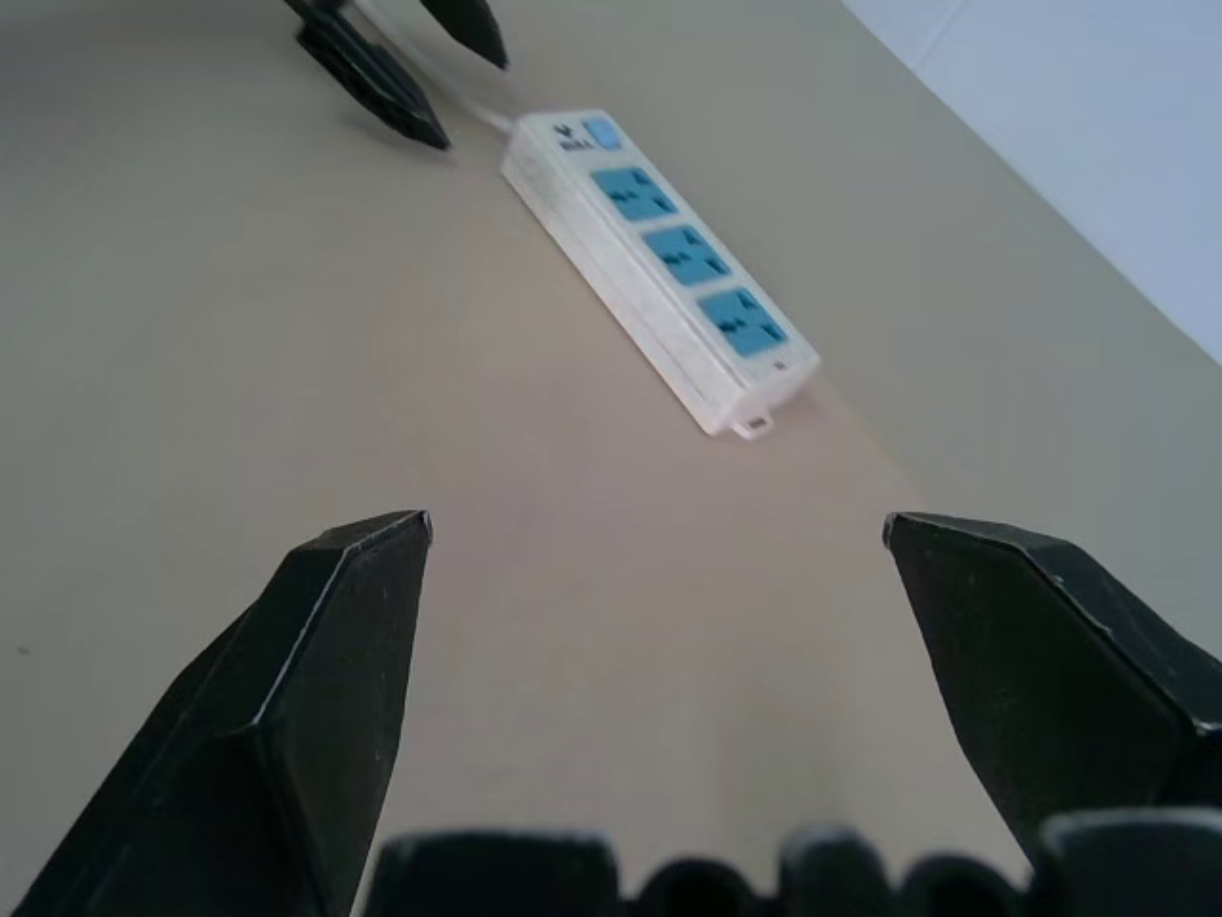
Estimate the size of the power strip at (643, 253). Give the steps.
Physical size: about 17.6 cm
Edge pixels: (527, 115), (773, 407)
Size in pixels = sqrt((773 - 527)^2 + (407 - 115)^2) = 382 px
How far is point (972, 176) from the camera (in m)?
0.597
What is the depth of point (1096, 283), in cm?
57.3
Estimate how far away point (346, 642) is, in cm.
7.2
